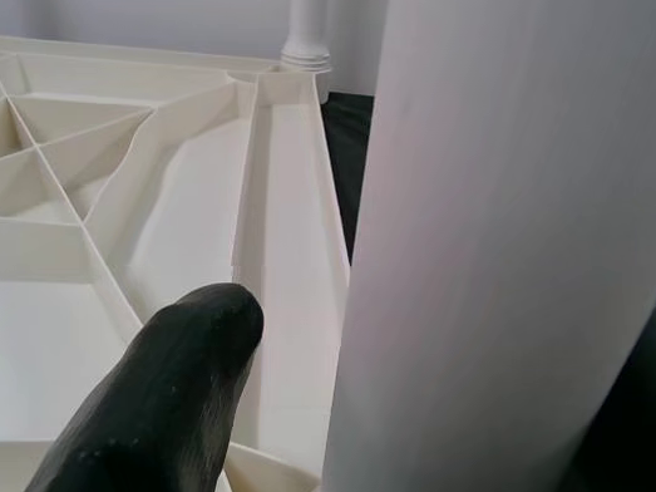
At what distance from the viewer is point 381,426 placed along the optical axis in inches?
2.58

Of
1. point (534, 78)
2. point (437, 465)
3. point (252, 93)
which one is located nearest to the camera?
point (534, 78)

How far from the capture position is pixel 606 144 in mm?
44

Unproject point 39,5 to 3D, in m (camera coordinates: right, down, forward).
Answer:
(-0.262, -0.218, 0.464)

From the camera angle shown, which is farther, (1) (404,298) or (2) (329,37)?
(2) (329,37)

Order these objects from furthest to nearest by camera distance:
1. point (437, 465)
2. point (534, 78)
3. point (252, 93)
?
1. point (252, 93)
2. point (437, 465)
3. point (534, 78)

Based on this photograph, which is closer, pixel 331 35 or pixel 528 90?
pixel 528 90

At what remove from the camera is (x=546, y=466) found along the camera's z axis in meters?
0.063

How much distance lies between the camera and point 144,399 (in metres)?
0.062

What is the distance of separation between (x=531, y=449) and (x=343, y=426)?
26 mm

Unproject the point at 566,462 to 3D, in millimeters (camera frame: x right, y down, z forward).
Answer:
(31, 29, 66)

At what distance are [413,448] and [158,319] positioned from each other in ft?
0.133

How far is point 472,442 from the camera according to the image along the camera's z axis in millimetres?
60

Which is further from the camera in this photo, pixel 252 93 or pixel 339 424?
pixel 252 93

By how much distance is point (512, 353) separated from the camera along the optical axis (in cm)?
5.5

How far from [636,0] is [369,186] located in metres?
0.033

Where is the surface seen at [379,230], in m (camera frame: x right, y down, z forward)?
(0.006, -0.002, 0.061)

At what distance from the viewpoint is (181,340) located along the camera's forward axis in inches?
2.77

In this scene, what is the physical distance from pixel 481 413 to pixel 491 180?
1.09 inches

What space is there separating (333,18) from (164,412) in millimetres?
485

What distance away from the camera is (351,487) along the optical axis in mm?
76

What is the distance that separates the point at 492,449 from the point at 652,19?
1.88 inches

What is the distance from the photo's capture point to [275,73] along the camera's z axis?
0.459 metres
